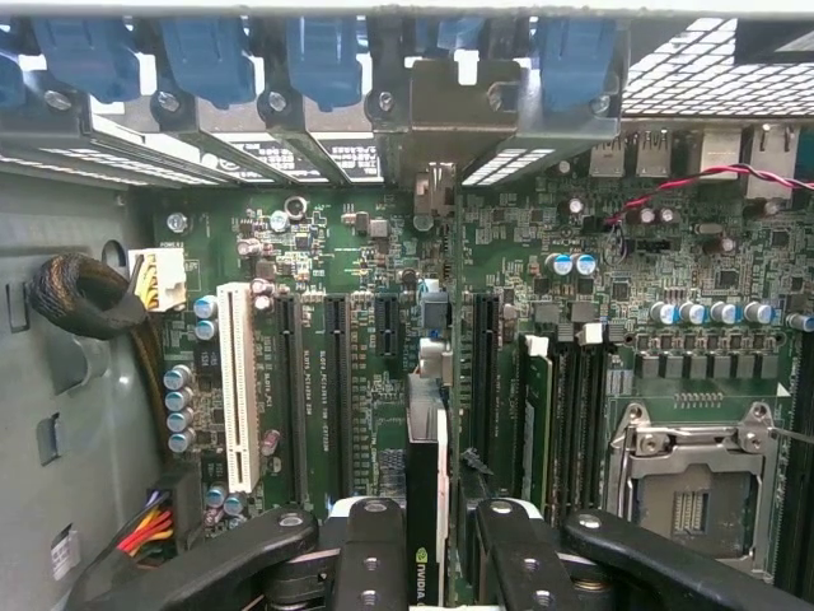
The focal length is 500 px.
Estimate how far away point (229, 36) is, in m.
0.079
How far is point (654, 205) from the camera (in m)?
0.201
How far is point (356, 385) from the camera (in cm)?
21.4
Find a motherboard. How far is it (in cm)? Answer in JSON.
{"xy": [382, 267], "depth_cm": 20.7}
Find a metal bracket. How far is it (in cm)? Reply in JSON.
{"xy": [438, 121], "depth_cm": 9.5}
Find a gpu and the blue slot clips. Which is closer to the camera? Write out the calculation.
Gpu: pixel (425, 509), depth: about 13.5 cm
Blue slot clips: pixel (324, 57), depth: about 8.0 cm
Compare the depths: 8.0 < 13.5
Closer to the camera: blue slot clips
